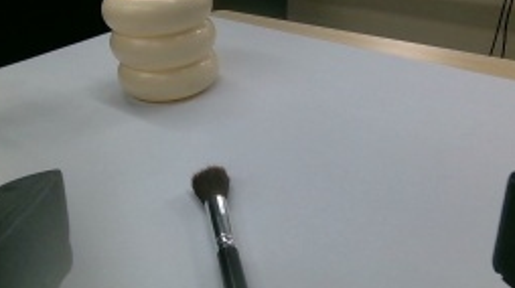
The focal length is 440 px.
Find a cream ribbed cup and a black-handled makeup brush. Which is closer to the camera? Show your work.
Cream ribbed cup: pixel (161, 37), depth ≈ 38.8 cm
Black-handled makeup brush: pixel (209, 181), depth ≈ 28.6 cm
Depths: 28.6 < 38.8
Closer to the camera: black-handled makeup brush
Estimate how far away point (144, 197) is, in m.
0.30
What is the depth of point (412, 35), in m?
1.51
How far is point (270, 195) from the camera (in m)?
0.29
